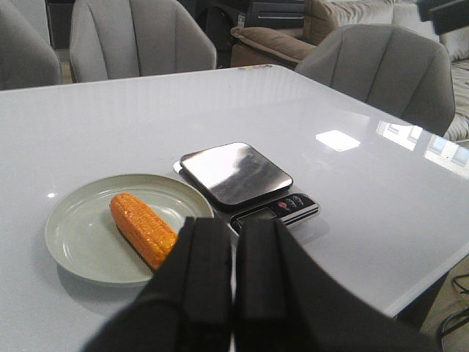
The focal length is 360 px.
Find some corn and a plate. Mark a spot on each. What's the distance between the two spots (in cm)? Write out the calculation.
Corn: pixel (152, 237), depth ≈ 39.5 cm
Plate: pixel (85, 242), depth ≈ 42.6 cm
Offset in the image plane ≈ 8.6 cm
Depth offset = 42.6 − 39.5 = 3.1 cm
Total distance = √(offset in the image plane² + depth offset²) = √(8.6² + 3.1²) = 9.1 cm
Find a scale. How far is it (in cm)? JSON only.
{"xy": [245, 186], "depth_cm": 51.4}
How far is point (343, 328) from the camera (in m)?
0.06
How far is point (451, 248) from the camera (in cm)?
51.2
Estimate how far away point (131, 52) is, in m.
1.21
